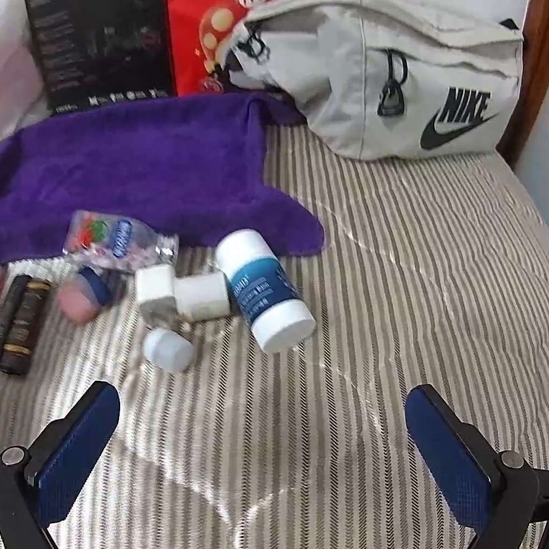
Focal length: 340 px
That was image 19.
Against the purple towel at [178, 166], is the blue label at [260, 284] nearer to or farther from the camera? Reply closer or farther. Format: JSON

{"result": "closer"}

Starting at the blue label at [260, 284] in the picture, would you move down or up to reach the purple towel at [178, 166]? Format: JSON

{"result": "up"}

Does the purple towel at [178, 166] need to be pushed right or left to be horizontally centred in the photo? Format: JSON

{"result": "right"}

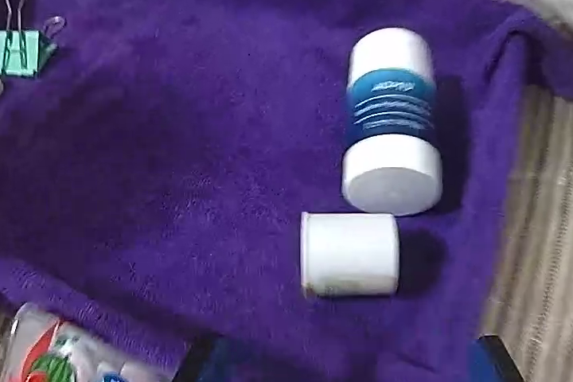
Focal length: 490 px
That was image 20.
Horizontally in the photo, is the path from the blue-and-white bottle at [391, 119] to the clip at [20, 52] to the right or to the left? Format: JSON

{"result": "left"}

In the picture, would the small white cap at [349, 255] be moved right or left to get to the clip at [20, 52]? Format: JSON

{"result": "left"}

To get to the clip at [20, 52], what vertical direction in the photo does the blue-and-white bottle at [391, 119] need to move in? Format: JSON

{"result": "up"}

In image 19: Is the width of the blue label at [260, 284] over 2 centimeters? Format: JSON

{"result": true}

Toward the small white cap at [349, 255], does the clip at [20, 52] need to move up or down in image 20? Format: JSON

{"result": "down"}

